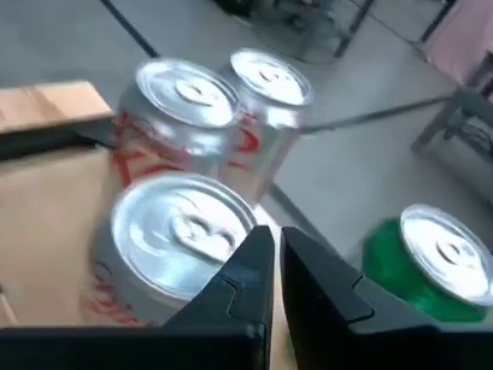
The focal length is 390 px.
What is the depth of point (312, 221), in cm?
183.5
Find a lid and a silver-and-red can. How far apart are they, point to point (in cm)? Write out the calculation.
Lid: pixel (455, 259), depth ≈ 17.9 cm
Silver-and-red can: pixel (178, 109), depth ≈ 18.6 cm
Gap in the image plane ≈ 14.6 cm
Depth gap = 18.6 - 17.9 = 0.7 cm
Straight-line distance = sqrt(gap in the image plane^2 + depth gap^2) = sqrt(14.6^2 + 0.7^2) = 14.6 cm
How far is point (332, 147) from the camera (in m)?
2.35
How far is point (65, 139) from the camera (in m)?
0.47
